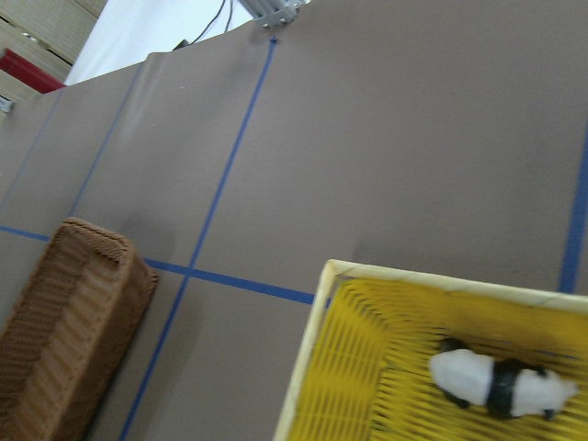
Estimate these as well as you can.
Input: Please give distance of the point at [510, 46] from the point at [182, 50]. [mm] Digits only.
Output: 601
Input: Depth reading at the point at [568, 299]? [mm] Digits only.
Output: 227
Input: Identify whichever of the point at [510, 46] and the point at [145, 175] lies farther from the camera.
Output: point at [145, 175]
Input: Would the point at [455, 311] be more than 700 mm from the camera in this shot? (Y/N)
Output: N
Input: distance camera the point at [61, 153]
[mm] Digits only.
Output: 978
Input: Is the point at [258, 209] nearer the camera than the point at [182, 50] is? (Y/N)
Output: Y
